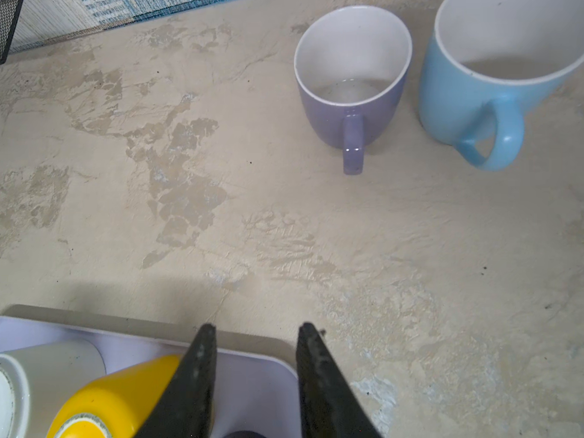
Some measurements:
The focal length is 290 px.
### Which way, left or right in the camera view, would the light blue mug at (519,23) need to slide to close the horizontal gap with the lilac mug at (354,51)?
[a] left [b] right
a

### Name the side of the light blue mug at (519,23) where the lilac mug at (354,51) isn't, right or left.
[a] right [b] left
a

